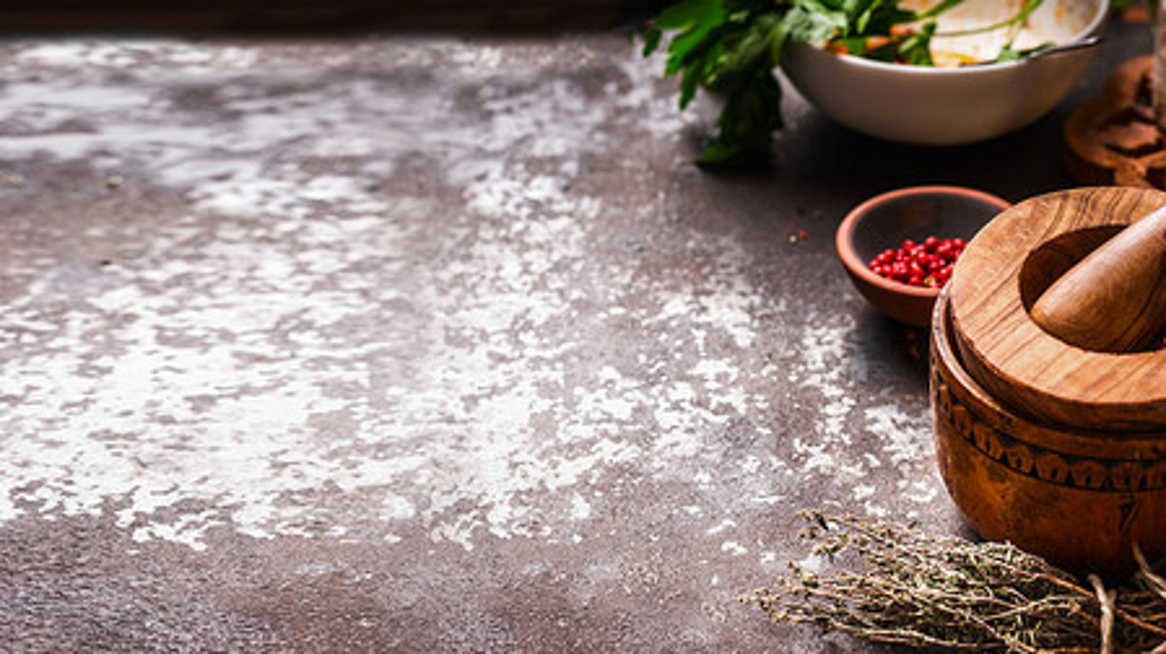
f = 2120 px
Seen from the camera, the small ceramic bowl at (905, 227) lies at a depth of 35 inches.
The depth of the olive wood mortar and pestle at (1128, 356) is 27 inches.
